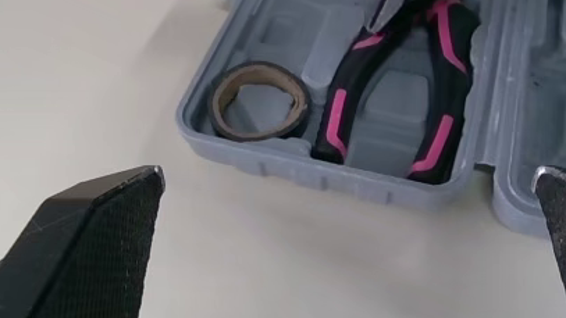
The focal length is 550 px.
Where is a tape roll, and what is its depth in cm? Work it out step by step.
Location: (251, 72)
Endpoints: (210, 101), (309, 101)
Apparent span = 309 - 210 = 99 px
Real span ~ 4.2 cm
Distance from the camera = focal length * real span / apparent span = 550 * 4.2 / 99 = 23.3 cm
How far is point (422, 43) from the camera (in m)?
0.255
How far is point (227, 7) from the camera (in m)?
0.287
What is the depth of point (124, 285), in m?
0.082
